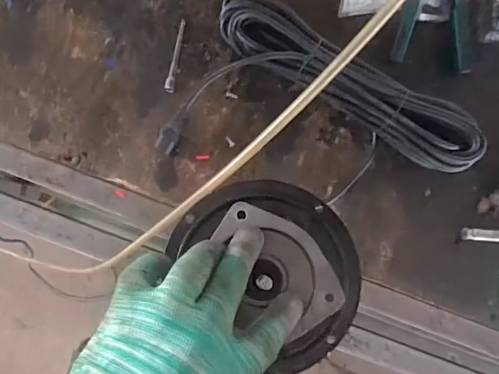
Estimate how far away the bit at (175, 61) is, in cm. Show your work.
Edge pixels: (183, 18), (168, 93)
Physical size ~ 10.2 cm
Apparent size = sqrt((183 - 168)**2 + (93 - 18)**2) = 76 px
Focal length ~ 430 px
Depth = focal length * physical size / apparent size = 430 * 10.2 / 76 = 57.7 cm
